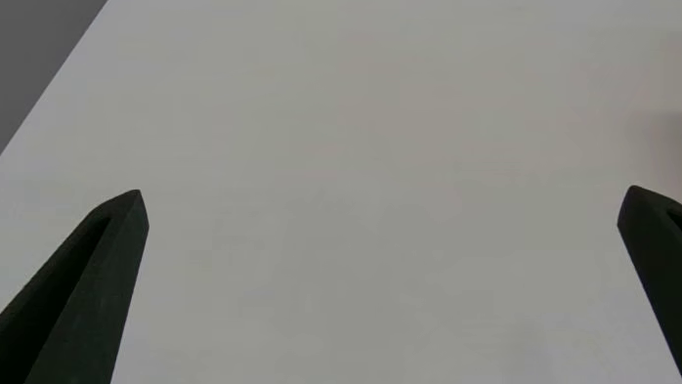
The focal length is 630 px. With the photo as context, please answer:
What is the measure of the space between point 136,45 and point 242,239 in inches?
9.21

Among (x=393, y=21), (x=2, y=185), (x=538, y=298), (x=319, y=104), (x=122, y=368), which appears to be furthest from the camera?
(x=393, y=21)

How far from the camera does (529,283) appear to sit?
13.59 inches

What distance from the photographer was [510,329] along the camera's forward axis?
32.2 centimetres

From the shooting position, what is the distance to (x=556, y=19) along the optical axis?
1.870 feet

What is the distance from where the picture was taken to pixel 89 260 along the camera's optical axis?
0.10 m

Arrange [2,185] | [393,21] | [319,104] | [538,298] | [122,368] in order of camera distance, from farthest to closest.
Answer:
[393,21]
[319,104]
[2,185]
[538,298]
[122,368]

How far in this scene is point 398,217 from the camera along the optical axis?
379 mm

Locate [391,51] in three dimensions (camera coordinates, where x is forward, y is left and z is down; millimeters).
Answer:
(518, -41, -113)

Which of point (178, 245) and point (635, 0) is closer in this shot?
point (178, 245)

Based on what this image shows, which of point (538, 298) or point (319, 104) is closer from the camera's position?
point (538, 298)

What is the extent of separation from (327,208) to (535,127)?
0.562ft

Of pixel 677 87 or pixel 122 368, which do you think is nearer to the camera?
pixel 122 368

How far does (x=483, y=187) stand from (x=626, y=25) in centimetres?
27.2

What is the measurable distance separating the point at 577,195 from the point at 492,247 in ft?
0.26

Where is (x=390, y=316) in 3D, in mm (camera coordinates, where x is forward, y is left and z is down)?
(326, -26, 65)

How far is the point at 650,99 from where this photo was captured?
0.48 metres

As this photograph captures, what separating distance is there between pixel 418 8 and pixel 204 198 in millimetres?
293

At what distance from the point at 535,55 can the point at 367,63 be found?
0.14 m

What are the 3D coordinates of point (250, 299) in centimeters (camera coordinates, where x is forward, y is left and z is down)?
(33.0, 4.8, 5.7)

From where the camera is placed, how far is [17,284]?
33.0 centimetres

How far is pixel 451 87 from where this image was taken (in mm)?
483

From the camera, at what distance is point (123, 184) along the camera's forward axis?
39.3cm
